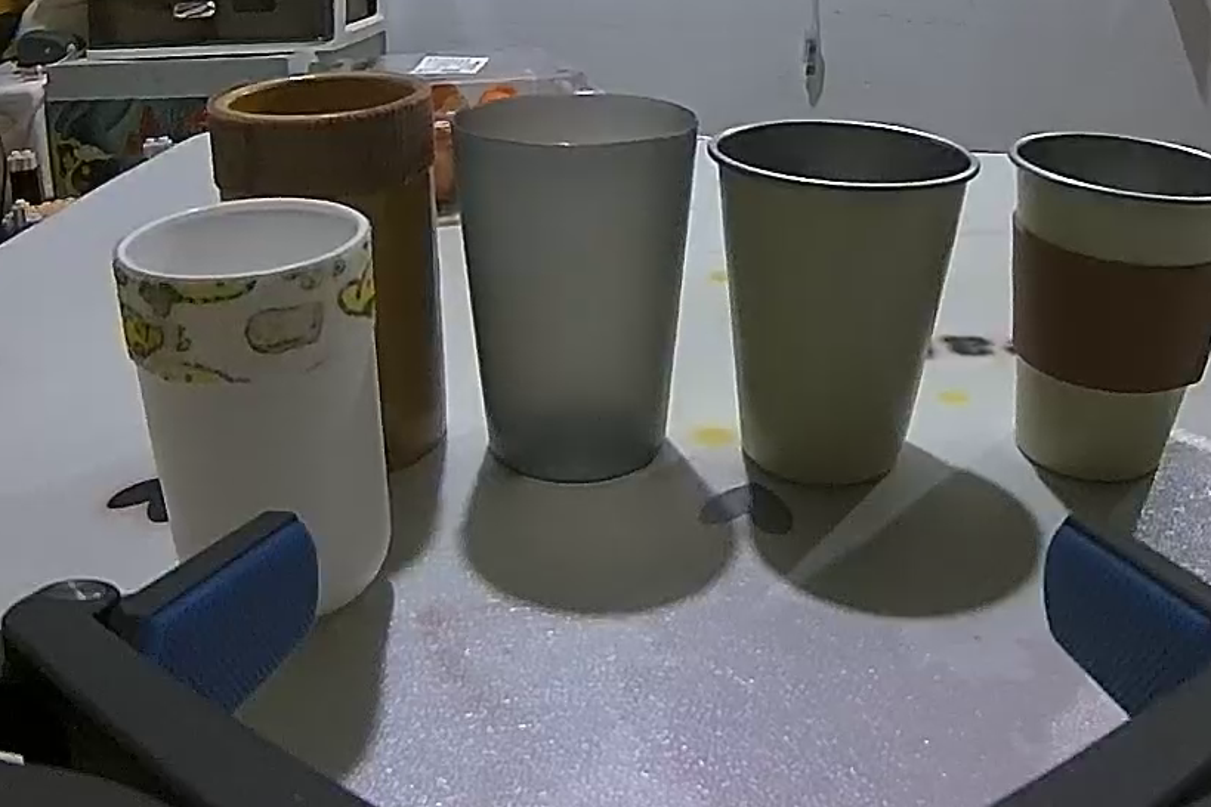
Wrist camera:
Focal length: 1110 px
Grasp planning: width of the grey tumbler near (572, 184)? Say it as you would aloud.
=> Sixty-four millimetres
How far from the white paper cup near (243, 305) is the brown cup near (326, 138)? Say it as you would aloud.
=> Eighty-eight millimetres
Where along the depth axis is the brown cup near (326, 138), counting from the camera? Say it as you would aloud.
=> Three hundred seven millimetres
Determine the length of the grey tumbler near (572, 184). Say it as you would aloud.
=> One hundred twenty-eight millimetres
